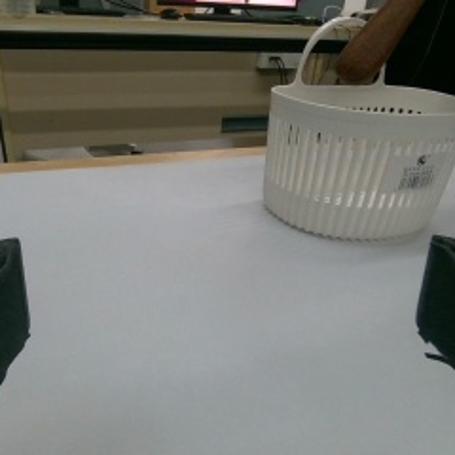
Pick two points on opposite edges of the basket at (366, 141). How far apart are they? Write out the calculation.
Real span: about 16.0 cm
Opposite edges: (276, 86), (436, 204)
Apparent span = sqrt((436 - 276)^2 + (204 - 86)^2) = 199 px
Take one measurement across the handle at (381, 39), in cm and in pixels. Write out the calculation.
Real span: about 2.8 cm
Opposite edges: (364, 25), (393, 49)
Apparent span = sqrt((393 - 364)^2 + (49 - 25)^2) = 38 px
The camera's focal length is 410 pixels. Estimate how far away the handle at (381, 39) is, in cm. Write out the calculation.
Distance from the camera = focal length * real span / apparent span = 410 * 2.8 / 38 = 30.2 cm
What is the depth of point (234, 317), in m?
0.238
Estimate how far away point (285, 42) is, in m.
1.229
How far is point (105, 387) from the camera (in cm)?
19.1
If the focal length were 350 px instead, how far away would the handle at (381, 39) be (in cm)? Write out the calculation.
Distance from the camera = focal length * real span / apparent span = 350 * 2.8 / 38 = 25.8 cm
